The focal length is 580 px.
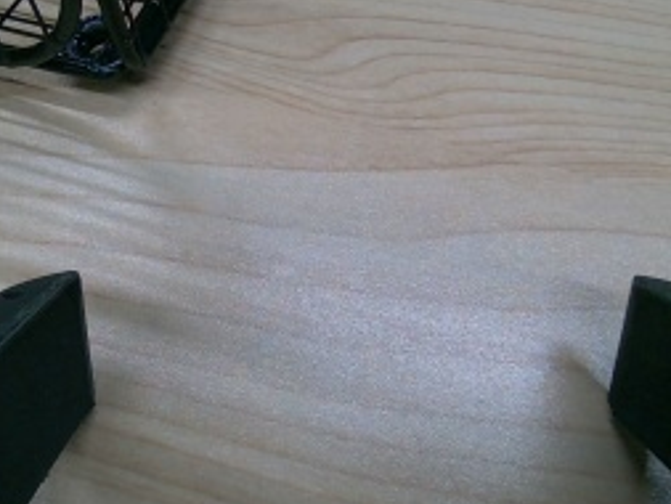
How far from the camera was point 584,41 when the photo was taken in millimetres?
142

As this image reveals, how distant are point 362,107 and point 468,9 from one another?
0.043 m

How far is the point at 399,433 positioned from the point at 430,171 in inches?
2.14

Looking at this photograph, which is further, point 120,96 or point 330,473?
point 120,96

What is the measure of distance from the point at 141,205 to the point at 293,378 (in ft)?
0.153

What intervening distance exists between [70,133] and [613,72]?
12.3 centimetres

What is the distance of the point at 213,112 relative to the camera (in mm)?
126

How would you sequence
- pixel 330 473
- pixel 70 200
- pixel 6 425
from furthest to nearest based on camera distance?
pixel 70 200 > pixel 330 473 > pixel 6 425

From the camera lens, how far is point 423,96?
13.1cm

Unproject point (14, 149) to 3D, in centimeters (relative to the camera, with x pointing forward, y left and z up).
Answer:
(11.9, 6.8, 2.2)

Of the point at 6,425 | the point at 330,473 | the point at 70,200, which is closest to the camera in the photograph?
the point at 6,425

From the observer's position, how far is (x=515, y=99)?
0.132 meters

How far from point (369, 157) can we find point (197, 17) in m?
0.059

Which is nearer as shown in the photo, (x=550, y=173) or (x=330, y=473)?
(x=330, y=473)

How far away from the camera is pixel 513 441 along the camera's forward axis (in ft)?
0.317

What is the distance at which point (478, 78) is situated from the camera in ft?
0.441

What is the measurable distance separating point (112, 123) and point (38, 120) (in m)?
0.016

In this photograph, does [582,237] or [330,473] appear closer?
[330,473]

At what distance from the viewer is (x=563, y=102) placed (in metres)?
0.132

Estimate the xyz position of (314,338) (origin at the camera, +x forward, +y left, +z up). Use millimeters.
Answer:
(103, 4, -15)

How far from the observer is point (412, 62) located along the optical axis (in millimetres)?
136

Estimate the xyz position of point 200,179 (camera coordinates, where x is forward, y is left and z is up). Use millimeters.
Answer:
(118, 28, 15)

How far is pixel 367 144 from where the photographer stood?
0.407 ft
